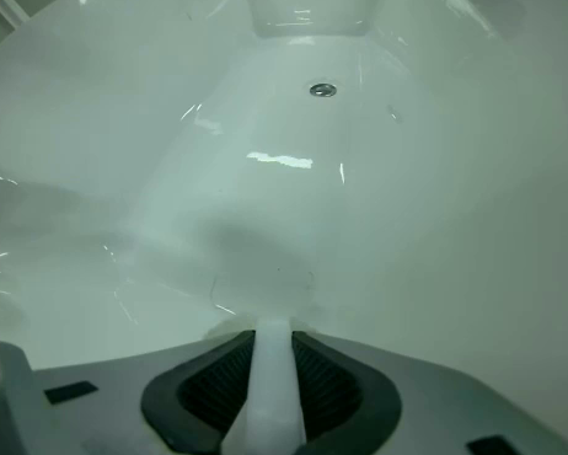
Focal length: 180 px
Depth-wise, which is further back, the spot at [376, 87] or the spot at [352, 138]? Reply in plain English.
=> Looks like the spot at [376, 87].
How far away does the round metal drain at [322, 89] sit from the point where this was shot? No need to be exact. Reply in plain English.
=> It's 42cm away.
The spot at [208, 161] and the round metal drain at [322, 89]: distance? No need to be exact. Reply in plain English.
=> approx 34cm
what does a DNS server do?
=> It translates domain names into IP addresses.
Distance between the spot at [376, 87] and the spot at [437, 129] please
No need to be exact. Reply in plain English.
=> Just about 18cm.
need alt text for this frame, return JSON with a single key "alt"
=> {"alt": "Gripper with black ribbed fingers holding a white object over a shiny white basin"}
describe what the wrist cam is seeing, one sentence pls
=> A view down into a glossy white basin or tub with a small round metal fitting, with a gripper holding a white, rod-like object at the bottom of the frame.
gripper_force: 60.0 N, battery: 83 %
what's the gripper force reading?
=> 60.0 N
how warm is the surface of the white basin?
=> Can't tell its temperature from a photo.
